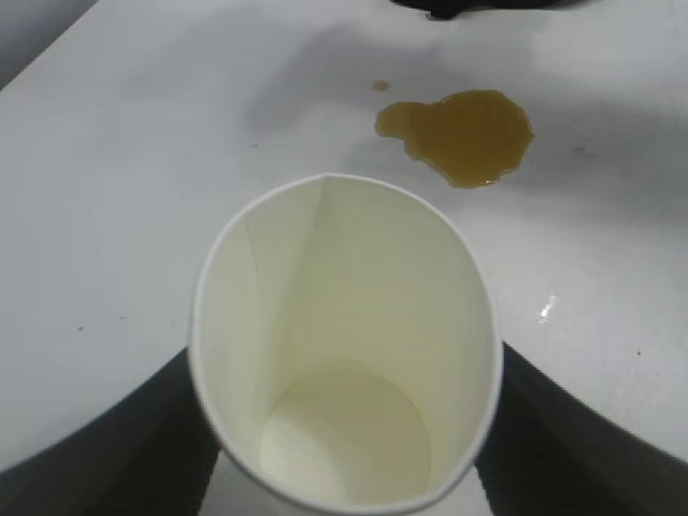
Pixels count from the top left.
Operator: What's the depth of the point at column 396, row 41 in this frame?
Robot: 30.6 cm.
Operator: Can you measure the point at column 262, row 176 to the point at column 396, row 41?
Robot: 11.8 cm.
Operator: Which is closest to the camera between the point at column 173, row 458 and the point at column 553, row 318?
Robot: The point at column 173, row 458.
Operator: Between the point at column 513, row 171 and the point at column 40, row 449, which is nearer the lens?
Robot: The point at column 40, row 449.
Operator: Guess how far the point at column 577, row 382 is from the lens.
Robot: 18.8 cm.
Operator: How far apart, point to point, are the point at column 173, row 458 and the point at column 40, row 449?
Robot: 12.0 cm.
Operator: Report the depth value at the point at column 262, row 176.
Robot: 25.1 cm.
